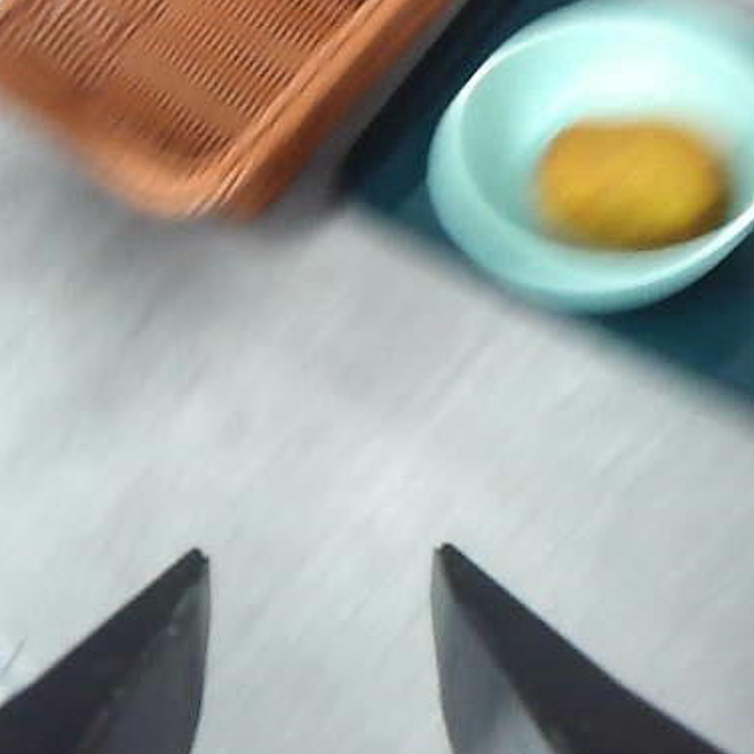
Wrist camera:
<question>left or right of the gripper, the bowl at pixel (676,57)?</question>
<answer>right</answer>
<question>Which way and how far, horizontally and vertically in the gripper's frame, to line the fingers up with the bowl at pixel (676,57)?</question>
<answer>13.9 centimeters to the right, 5.4 centimeters up.</answer>
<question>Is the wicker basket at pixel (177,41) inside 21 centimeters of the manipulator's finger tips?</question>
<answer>Nope.</answer>
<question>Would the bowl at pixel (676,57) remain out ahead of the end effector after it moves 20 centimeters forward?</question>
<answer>Yep.</answer>
